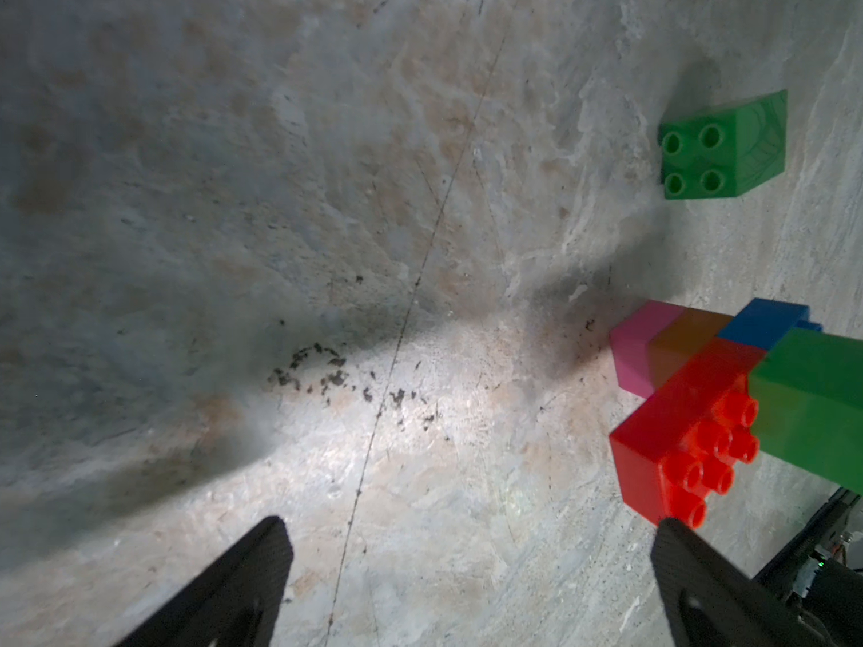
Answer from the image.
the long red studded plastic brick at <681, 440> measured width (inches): 1.4
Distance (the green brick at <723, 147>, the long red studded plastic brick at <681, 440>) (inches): 4.4
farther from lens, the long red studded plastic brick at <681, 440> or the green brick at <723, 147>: green brick
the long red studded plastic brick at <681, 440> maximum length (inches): 2.7
